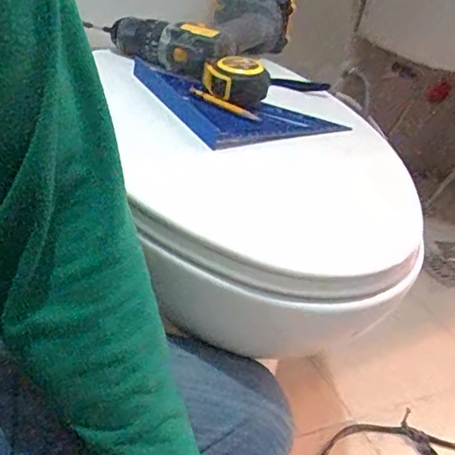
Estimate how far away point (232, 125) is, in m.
0.53
